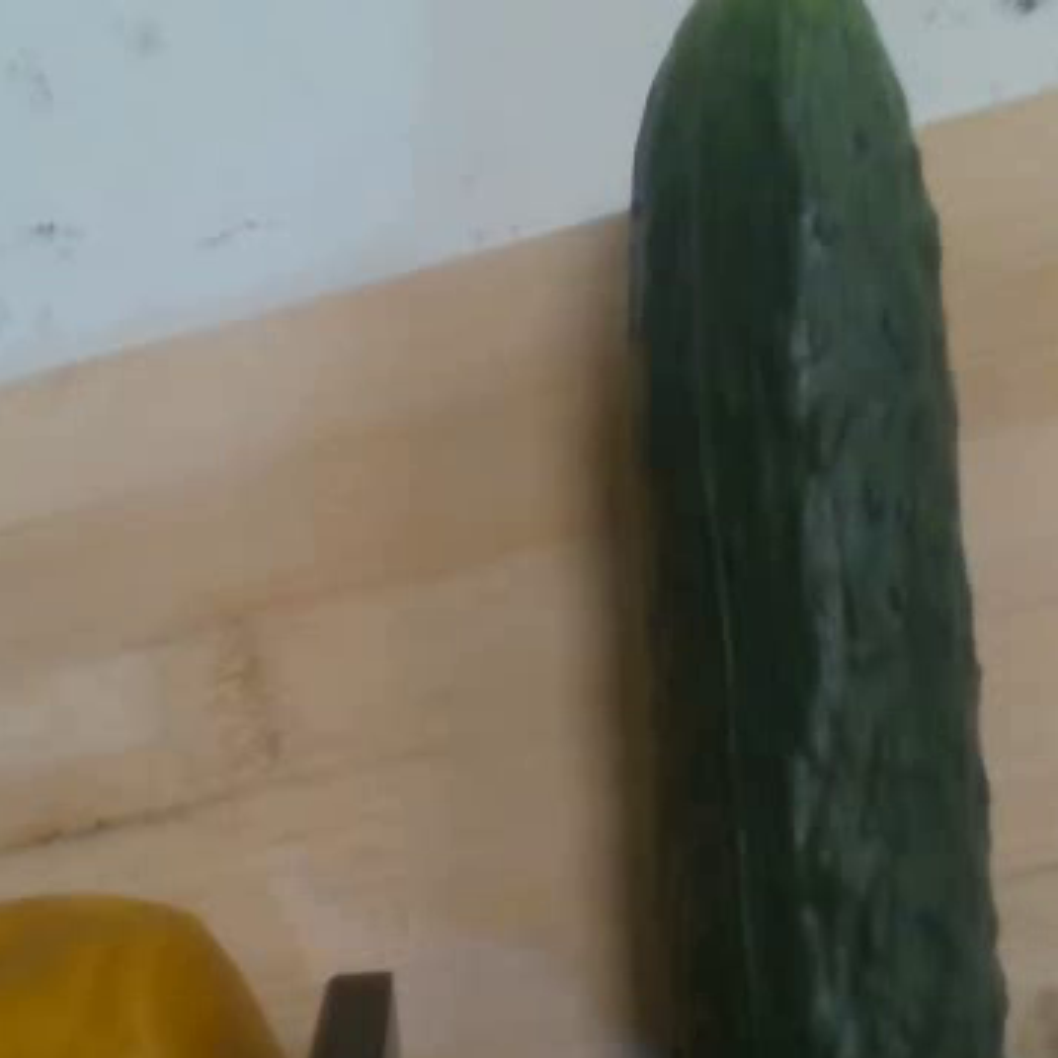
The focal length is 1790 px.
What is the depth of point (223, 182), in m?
0.266
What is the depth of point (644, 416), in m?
0.214
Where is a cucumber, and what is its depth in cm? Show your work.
Pixel: (822, 792)
Edge pixels: (649, 656), (971, 631)
Apparent size = sqrt((971 - 649)^2 + (656 - 631)^2) = 323 px
Actual size: about 3.6 cm
Distance = focal length * actual size / apparent size = 1790 * 3.6 / 323 = 20.0 cm
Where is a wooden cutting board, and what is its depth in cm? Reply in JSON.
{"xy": [223, 623], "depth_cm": 24.6}
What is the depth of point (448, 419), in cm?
24.8
